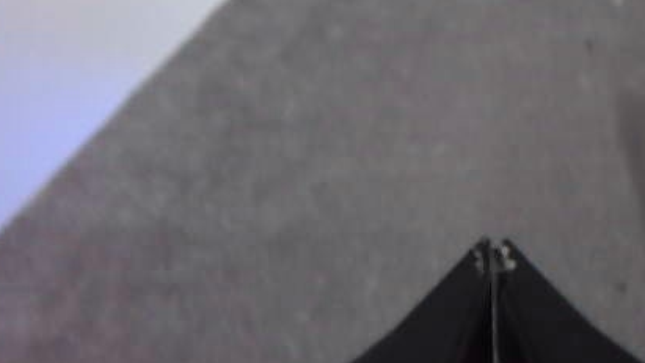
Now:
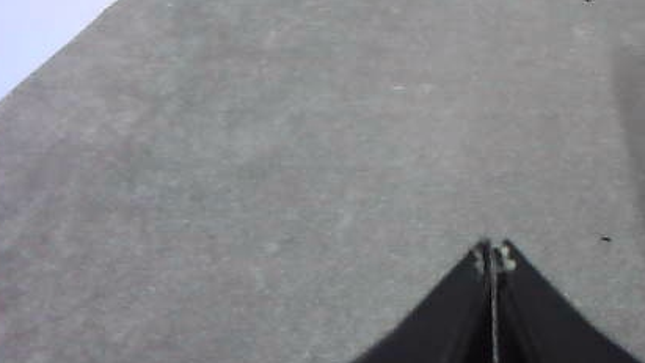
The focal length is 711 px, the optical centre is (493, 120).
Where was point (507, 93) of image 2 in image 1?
[518, 147]
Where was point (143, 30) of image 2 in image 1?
[169, 110]
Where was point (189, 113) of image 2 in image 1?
[217, 189]
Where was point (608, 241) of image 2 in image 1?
[623, 288]
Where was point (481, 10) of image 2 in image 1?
[488, 65]
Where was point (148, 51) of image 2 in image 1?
[175, 130]
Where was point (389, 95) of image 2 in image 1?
[406, 157]
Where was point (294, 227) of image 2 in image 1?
[323, 295]
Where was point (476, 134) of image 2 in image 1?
[490, 190]
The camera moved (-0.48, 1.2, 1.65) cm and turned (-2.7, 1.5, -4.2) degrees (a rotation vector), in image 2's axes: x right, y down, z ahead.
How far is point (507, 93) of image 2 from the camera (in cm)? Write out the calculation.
Match in image 1: (518, 147)
Lens distortion: small
Without the rotation = (518, 147) rotated by (2.7, -1.5, 4.2) degrees = (499, 115)
Disparity in y = 115 - 93 = 22 px
Pixels from centre = 115 - 120 = -5 px
Depth = (focal length · move down - pixels from centre · move ahead) / disparity = (711 · 1.2 - (-5) · 1.65) / 22 = (853.2 - (-8.25)) / 22 = 861.45 / 22 = 39.2 cm
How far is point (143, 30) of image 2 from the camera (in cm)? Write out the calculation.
Match in image 1: (169, 110)
Lens distortion: small
Without the rotation = (169, 110) rotated by (2.7, -1.5, 4.2) degrees = (148, 51)
Disparity in y = 51 - 30 = 21 px
Pixels from centre = 51 - 120 = -69 px
Depth = (focal length · move down - pixels from centre · move ahead) / disparity = (711 · 1.2 - (-69) · 1.65) / 21 = (853.2 - (-113.85)) / 21 = 967.05 / 21 = 46.0 cm
